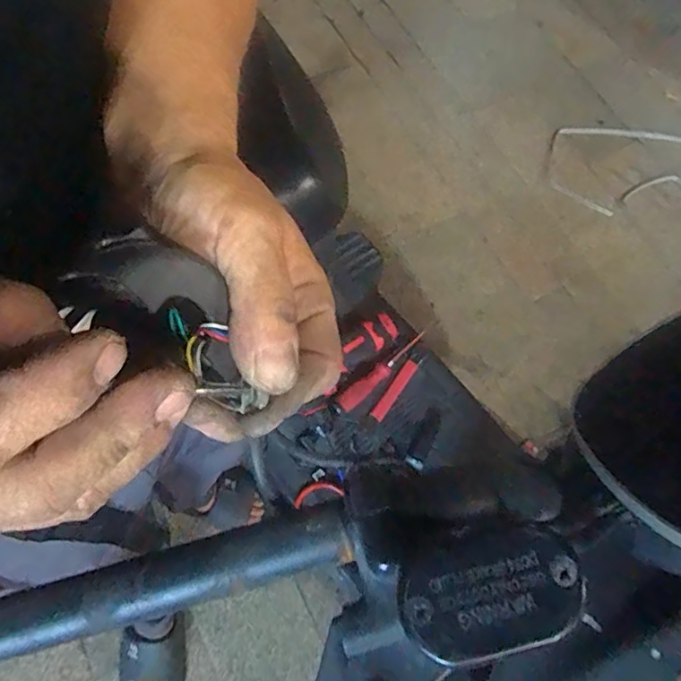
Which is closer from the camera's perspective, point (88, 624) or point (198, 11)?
point (88, 624)

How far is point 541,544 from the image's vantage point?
6.39 inches

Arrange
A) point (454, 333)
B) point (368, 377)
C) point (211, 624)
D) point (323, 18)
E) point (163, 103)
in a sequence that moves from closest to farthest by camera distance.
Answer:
point (163, 103) < point (368, 377) < point (211, 624) < point (454, 333) < point (323, 18)

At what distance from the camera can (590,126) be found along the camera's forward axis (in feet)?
5.238

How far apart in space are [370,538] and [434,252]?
4.127 feet

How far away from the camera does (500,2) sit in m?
1.748

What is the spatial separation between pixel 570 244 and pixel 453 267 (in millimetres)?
315

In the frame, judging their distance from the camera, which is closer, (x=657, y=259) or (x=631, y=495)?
(x=631, y=495)

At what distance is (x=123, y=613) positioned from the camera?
0.632 feet

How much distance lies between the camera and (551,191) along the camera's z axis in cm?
148.6

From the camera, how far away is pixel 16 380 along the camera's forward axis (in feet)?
0.451

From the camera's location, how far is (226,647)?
3.380 feet

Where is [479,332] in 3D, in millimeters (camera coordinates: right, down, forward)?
(324, -18, 1312)

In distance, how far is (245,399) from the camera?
0.198m

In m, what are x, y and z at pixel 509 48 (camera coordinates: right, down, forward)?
(0.504, -0.869, 1.684)

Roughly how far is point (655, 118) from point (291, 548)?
71.33 inches

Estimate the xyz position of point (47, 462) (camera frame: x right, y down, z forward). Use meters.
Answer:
(-0.078, 0.033, 0.151)

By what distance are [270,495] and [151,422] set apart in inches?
2.53

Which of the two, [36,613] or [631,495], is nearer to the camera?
[36,613]

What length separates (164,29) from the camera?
0.251 metres

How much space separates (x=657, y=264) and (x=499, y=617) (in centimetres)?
149.3

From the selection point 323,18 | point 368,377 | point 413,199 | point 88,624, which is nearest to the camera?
point 88,624

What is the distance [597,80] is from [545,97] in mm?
178
